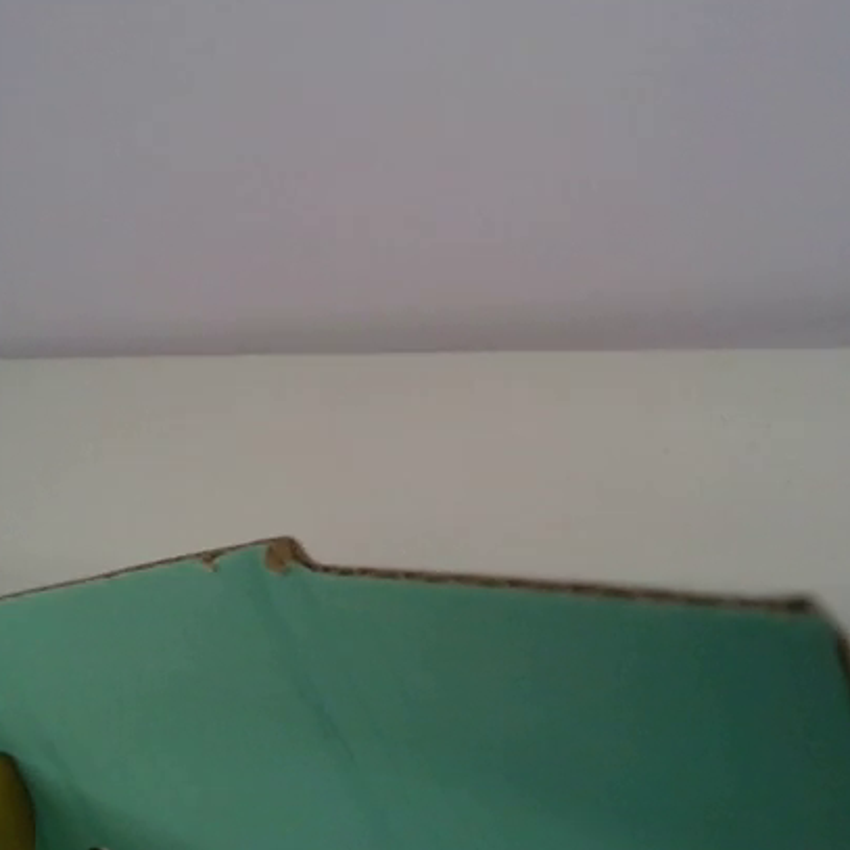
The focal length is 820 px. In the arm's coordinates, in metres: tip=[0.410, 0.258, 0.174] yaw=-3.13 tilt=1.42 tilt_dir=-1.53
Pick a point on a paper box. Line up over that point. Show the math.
Paper box: pixel (425, 744)
Spot straight below the gripper: below the picture
Error right in the picture ≈ 0.005 m
Error up in the picture ≈ -0.012 m, after correcting for the viewing angle (in raw pixels, the point is above the landing spot)
Picture right, in the arm's axes = (cos(yaw), sin(yaw)) = (cos(-3.13), sin(-3.13)) = (-1.000, -0.012)
Picture up, in the arm's axes = (-sin(yaw), cos(yaw)) = (0.012, -1.000)
Move = error right × picture right + error up × picture up = 0.005 × (-1.000, -0.012) + (-0.012) × (0.012, -1.000) = (-0.005, 0.012) m
Goal = tip + move = (0.410, 0.258) + (-0.005, 0.012) = (0.405, 0.270) m
Distance to move = √((-0.005)² + 0.012²) = 0.013 m
Lined up already (within 0.02 m)? 0.013 < 0.02, so yes
